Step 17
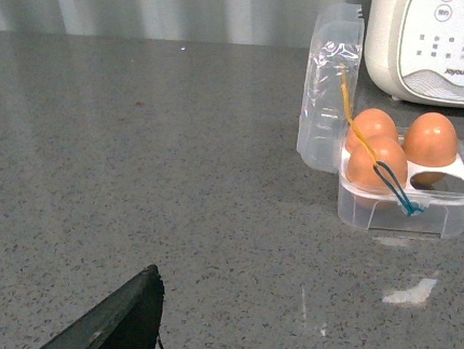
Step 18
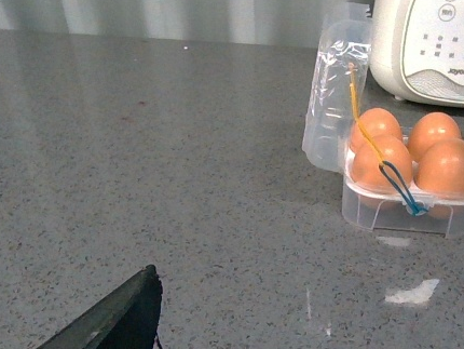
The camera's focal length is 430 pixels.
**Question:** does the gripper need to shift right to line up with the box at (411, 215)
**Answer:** Yes

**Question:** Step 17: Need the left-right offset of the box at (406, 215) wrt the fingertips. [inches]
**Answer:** I'd say 2.7 inches to the right.

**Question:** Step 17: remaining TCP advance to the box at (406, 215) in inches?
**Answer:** Around 6.9 inches to go.

